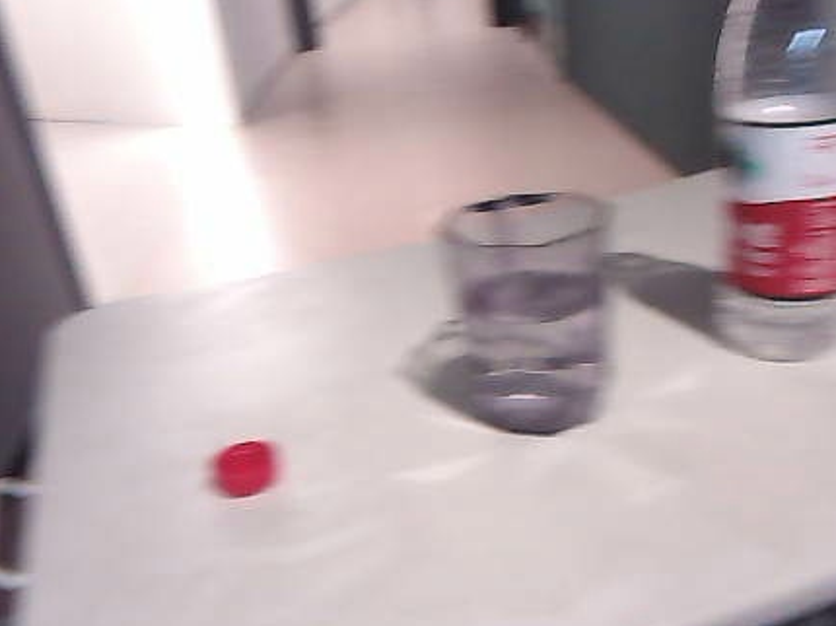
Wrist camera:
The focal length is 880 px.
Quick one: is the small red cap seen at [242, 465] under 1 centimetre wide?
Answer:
No
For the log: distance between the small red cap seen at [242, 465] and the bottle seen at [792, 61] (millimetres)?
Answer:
329 millimetres
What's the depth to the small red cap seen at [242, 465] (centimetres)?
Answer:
43.2 centimetres
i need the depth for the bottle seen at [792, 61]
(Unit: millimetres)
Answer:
423 millimetres
